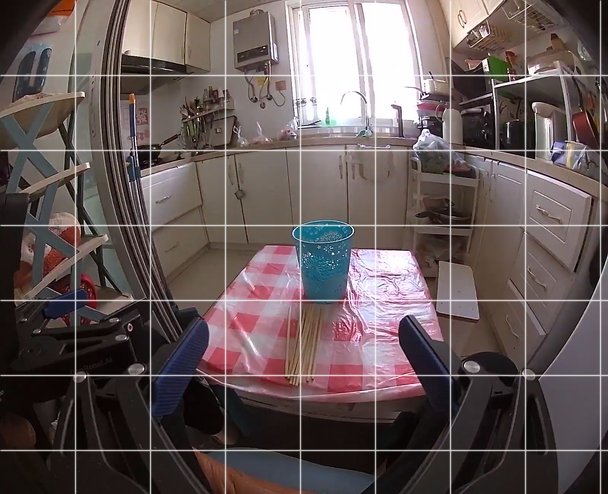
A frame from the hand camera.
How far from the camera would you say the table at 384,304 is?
I'd estimate 49.9cm.
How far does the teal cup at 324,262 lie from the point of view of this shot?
It's 46.6cm away.
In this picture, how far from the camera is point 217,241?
Point 217,241 sits about 179.6cm away.
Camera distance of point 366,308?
Roughly 49.7cm.
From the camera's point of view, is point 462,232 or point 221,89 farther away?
Point 221,89 is further away.
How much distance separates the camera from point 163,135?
Roughly 170.8cm.
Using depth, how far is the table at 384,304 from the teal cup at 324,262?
I get 17.4cm.
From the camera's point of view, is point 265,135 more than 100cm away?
Yep.
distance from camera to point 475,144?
108.5cm, roughly.
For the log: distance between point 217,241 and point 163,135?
About 120.7cm, straight-line.
